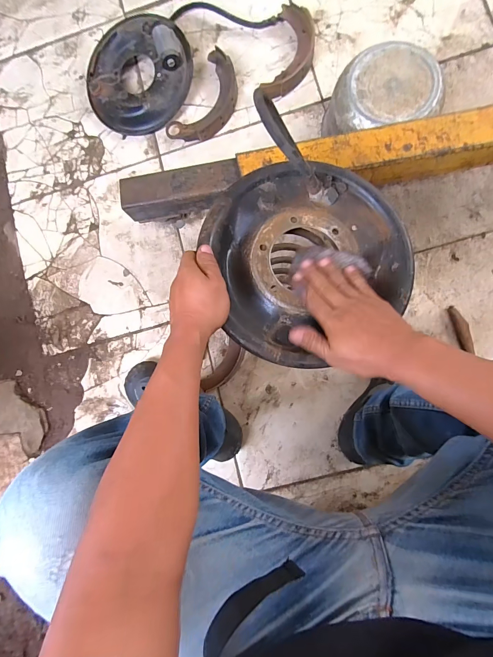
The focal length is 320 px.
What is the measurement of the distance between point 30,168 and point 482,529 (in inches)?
43.22

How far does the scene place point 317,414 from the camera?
693mm

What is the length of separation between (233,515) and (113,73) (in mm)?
959

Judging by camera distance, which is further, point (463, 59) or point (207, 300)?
point (463, 59)

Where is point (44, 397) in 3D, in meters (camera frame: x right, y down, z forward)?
(-0.475, 0.163, 0.763)

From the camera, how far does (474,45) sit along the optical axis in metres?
0.701

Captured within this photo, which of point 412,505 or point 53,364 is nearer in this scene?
point 412,505

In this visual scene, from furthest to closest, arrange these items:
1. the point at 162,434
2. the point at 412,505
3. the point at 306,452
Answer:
the point at 306,452 > the point at 412,505 > the point at 162,434

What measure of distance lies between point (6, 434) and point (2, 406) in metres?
0.065

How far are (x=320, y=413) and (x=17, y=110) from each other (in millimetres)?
1058

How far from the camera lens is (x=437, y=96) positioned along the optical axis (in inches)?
23.30

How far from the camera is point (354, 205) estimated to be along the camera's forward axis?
0.434 metres

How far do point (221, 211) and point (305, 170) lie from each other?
113 mm

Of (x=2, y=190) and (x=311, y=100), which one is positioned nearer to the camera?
(x=311, y=100)

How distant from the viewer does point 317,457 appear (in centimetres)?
68.1

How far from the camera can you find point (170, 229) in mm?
761

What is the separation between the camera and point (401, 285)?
0.406 metres

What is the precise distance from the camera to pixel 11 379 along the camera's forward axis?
773mm

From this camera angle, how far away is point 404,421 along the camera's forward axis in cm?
50.0

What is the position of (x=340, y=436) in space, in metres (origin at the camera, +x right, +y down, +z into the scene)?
(0.189, 0.219, 0.655)

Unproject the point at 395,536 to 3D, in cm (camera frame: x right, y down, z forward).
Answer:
(15.2, 21.2, 33.2)

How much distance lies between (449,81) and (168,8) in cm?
68.6

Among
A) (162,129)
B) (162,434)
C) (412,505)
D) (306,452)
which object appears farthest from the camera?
(162,129)
